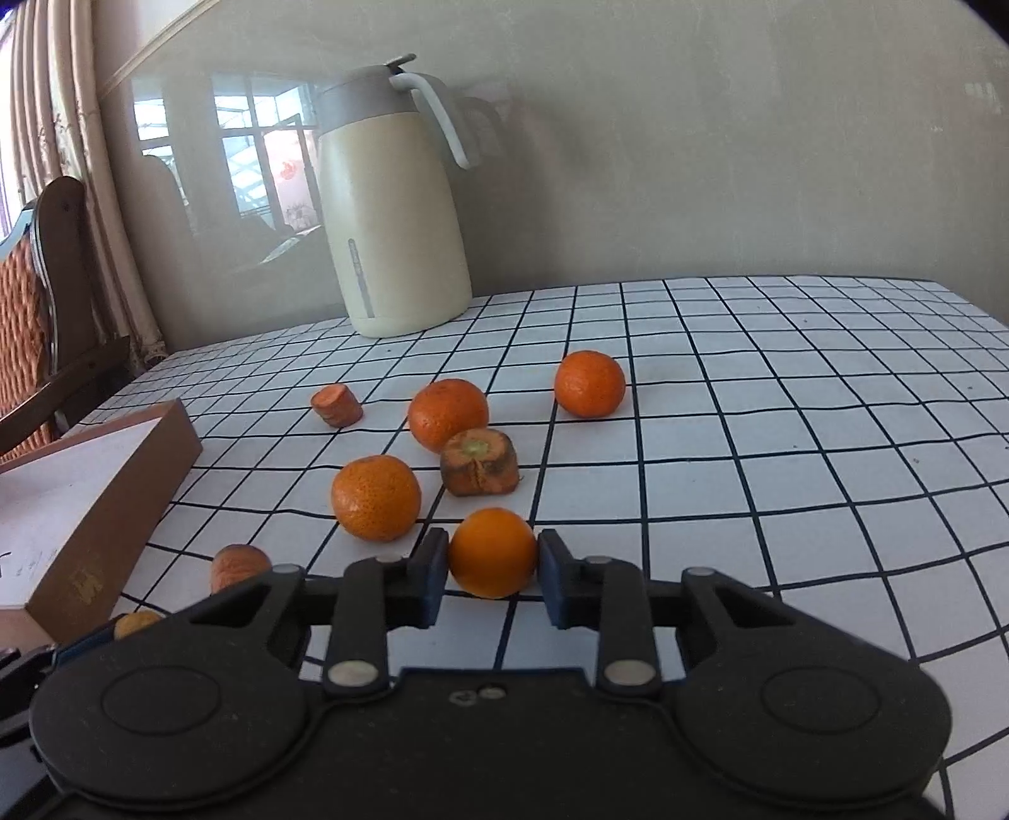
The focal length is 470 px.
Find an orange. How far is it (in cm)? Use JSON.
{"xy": [492, 550], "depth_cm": 13.1}
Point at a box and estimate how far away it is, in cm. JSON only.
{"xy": [99, 468], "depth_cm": 30.1}
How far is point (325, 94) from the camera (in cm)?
34.0
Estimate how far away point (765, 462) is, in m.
0.194
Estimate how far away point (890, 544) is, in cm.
13.2
